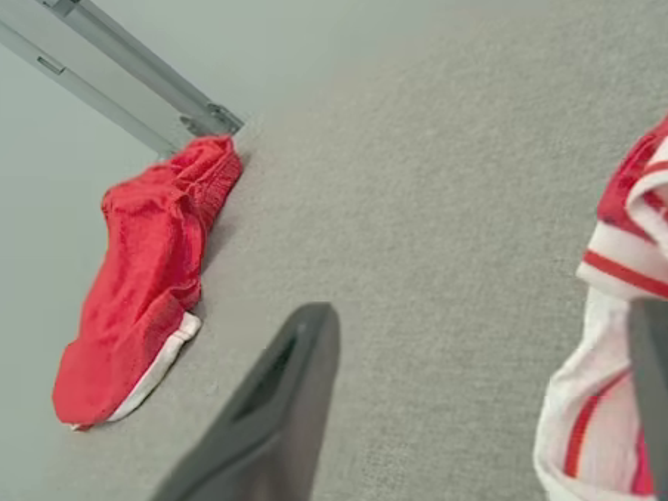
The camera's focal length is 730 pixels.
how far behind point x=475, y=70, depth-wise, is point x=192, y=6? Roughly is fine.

about 67 cm

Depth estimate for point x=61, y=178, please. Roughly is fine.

about 117 cm

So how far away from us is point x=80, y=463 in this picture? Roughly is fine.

about 51 cm

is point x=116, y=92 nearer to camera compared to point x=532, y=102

no

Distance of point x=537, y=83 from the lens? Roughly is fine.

about 35 cm

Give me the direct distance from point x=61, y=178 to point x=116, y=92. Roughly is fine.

about 16 cm

